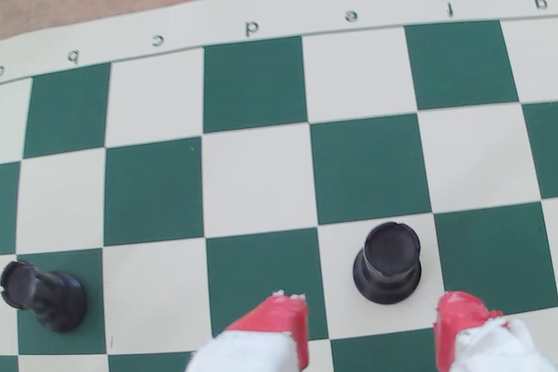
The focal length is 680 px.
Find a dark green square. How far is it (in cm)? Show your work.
Pixel: (456, 49)
Opposite edges: (411, 67), (509, 59)
Apparent span = sqrt((509 - 411)^2 + (67 - 59)^2) = 98 px
Real span: about 3.6 cm
Distance from the camera = focal length * real span / apparent span = 680 * 3.6 / 98 = 25.0 cm
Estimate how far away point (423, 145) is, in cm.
22.7
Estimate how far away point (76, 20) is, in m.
0.24
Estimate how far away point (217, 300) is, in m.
0.21
